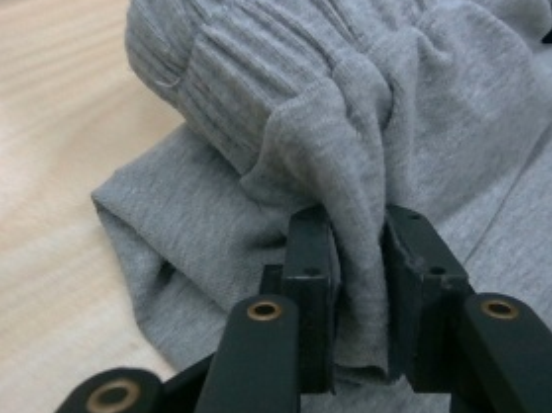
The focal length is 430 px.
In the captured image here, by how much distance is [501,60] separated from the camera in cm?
10.6

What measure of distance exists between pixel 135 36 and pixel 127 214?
0.05 meters

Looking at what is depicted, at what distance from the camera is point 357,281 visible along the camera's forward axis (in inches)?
3.36

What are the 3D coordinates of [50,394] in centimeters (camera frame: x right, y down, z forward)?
(-5.2, 4.4, 10.4)

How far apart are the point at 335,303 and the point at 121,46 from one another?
5.41 inches

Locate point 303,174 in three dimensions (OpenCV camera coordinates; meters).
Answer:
(0.006, -0.007, 0.090)

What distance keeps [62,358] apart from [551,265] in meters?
0.13

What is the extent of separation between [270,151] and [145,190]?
0.04 m

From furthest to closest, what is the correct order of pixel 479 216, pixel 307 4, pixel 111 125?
pixel 111 125 > pixel 479 216 > pixel 307 4

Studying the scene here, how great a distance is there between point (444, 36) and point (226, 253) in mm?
71

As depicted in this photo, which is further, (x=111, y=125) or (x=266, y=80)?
(x=111, y=125)

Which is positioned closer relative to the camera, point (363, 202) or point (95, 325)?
point (363, 202)

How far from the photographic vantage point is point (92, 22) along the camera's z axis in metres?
0.18

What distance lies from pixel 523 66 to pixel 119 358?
0.13 meters

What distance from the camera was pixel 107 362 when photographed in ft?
0.35

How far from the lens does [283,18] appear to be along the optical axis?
0.09m

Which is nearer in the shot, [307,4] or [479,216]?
[307,4]

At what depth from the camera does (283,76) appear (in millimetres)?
89

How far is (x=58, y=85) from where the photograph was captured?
0.16 meters

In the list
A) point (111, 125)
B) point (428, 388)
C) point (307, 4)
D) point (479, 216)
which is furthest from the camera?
point (111, 125)

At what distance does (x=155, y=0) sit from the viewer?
94 millimetres

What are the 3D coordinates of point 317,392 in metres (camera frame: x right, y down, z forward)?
(0.007, 0.032, 0.074)

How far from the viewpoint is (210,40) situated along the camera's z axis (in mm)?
92
